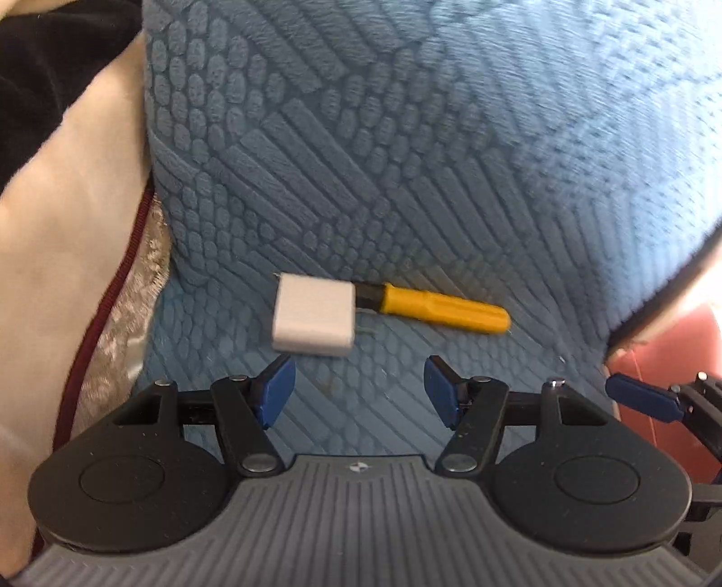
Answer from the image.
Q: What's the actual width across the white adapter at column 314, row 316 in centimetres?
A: around 4.3 centimeters
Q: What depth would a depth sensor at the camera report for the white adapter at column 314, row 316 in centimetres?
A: around 17.9 centimeters
